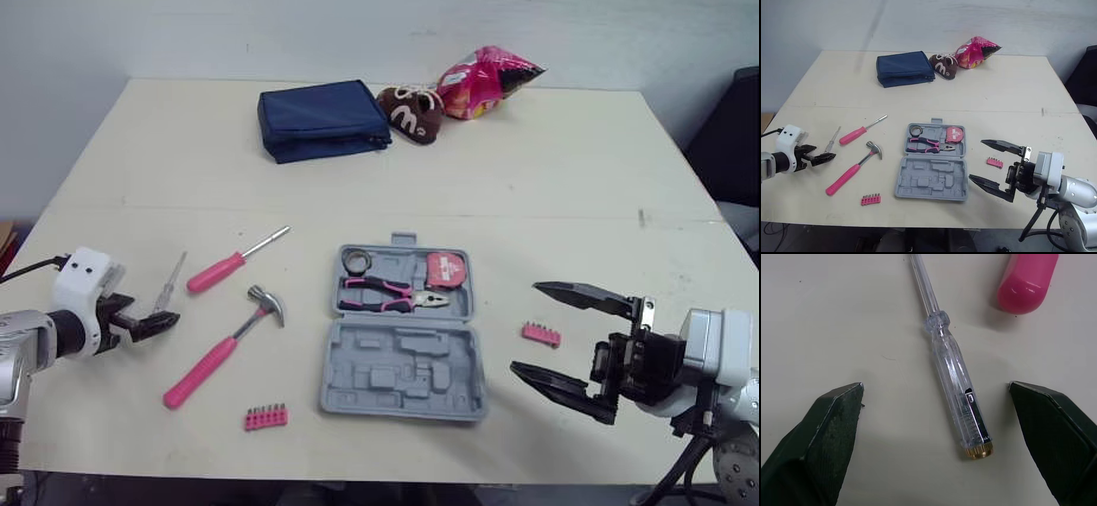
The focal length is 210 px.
**Question:** The spot at pixel (996, 449) — depth? Reply in plain English.
**Answer:** Relative to the camera, the spot at pixel (996, 449) sits at a depth of 3.8 inches.

**Question:** The spot at pixel (958, 333) vs the spot at pixel (1040, 450): how much deeper into the scene is the first? Reply in plain English.
**Answer:** The depth gap between the spot at pixel (1040, 450) and the farther spot at pixel (958, 333) is 1.3 inches.

**Question:** Report the point-to-point distance between the spot at pixel (920, 361) and the spot at pixel (996, 449). Reply in plain English.
**Answer:** The 3D distance between the spot at pixel (920, 361) and the spot at pixel (996, 449) comes to 2.2 inches.

**Question:** The spot at pixel (975, 465) — depth? Reply in plain English.
**Answer:** From the viewpoint of this photo, the spot at pixel (975, 465) is 3.7 inches away.

**Question:** Identify whichever of the spot at pixel (968, 304) and the spot at pixel (827, 494) lies farther from the camera. Reply in plain English.
**Answer:** In terms of distance to the camera, between the spot at pixel (968, 304) and the spot at pixel (827, 494) the larger belongs to the spot at pixel (968, 304).

**Question:** At what distance from the camera does the spot at pixel (920, 361) appear? Reply in plain English.
**Answer:** From the lens, the spot at pixel (920, 361) is about 4.1 inches away.

**Question:** Not the pixel distance, the real one: how far is the spot at pixel (827, 494) from the spot at pixel (968, 304)? Reply in plain English.
**Answer:** The Euclidean distance from the spot at pixel (827, 494) to the spot at pixel (968, 304) measures 4.0 inches.

